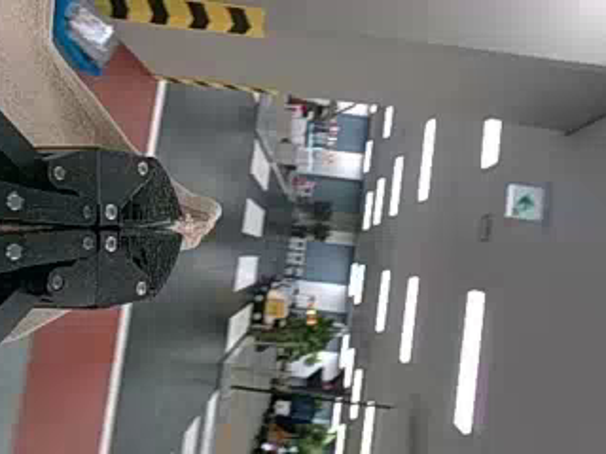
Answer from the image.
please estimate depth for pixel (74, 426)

2296 mm

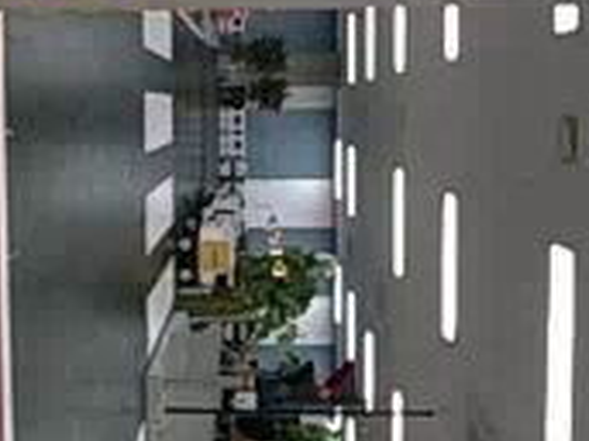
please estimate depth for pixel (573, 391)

4144 mm

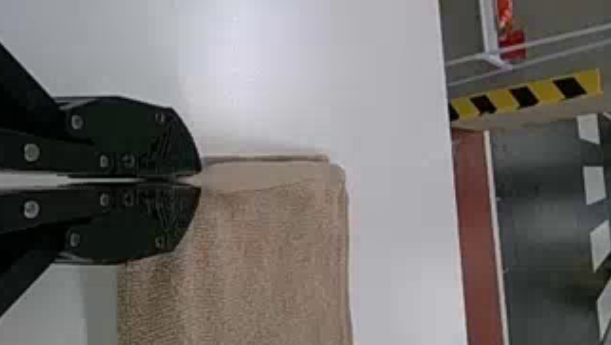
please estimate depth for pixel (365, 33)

381 mm

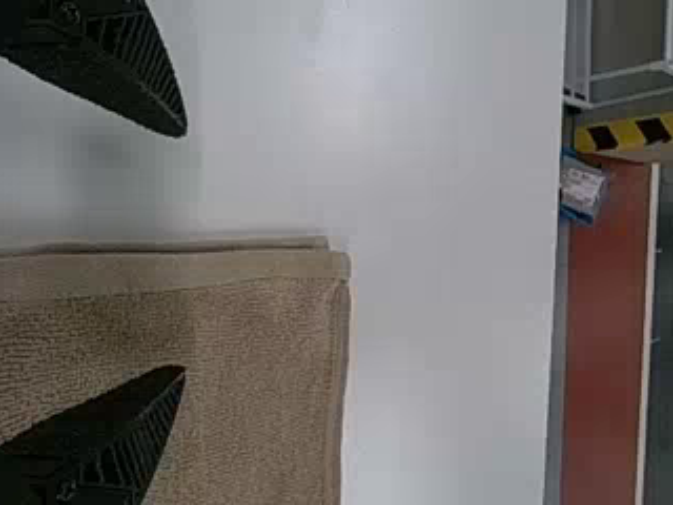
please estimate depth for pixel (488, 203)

325 mm

